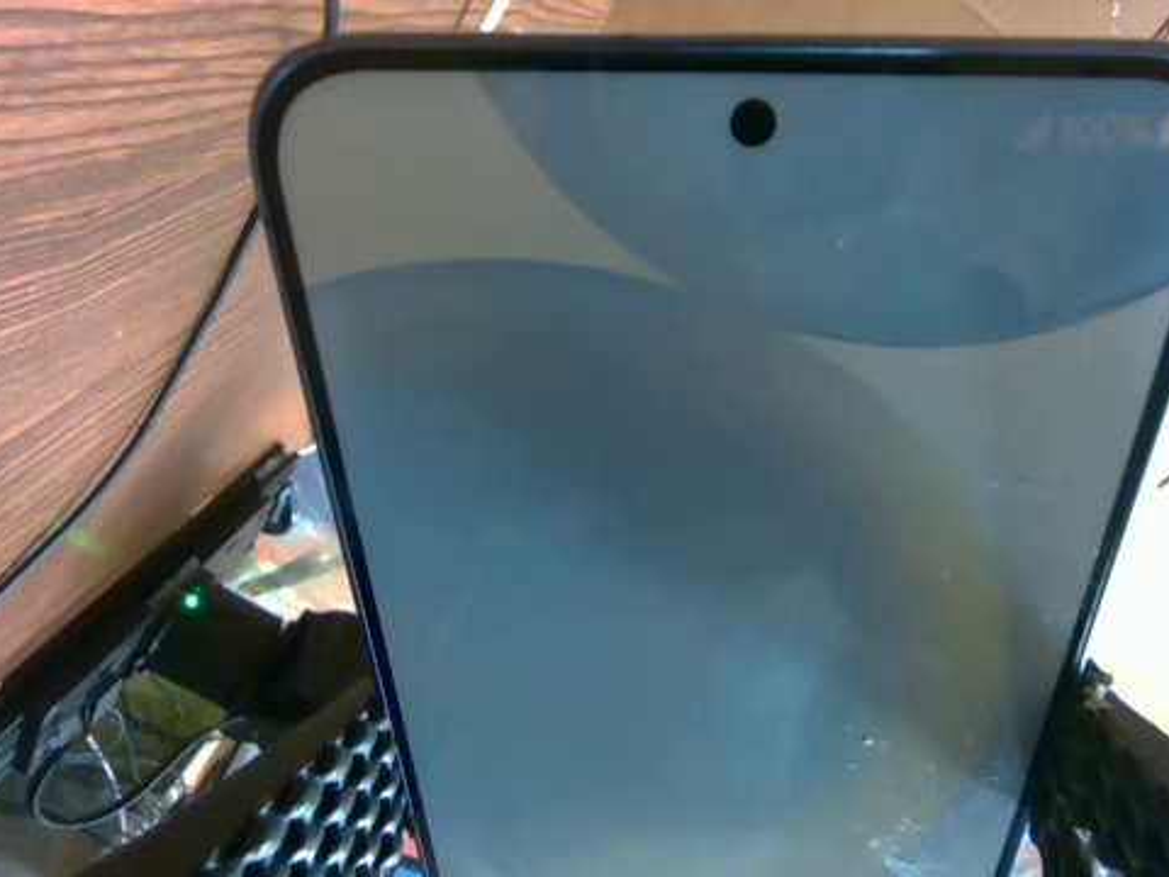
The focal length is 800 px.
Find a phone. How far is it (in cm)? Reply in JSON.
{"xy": [744, 300], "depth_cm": 6.8}
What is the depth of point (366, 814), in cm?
9.5
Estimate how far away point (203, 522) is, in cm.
51.6
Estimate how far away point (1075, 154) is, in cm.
6.1
